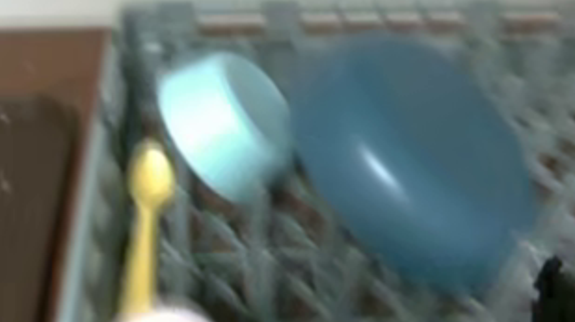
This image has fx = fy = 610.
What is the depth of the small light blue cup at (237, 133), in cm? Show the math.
Real span ≈ 10.5 cm
Edges: (190, 62), (269, 181)
Span in pixels = √((269 - 190)² + (181 - 62)²) = 143 px
Distance = focal length · real span / span in pixels = 610 · 10.5 / 143 = 44.8 cm
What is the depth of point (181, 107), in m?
0.426
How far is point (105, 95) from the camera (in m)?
0.446
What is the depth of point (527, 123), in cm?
54.5
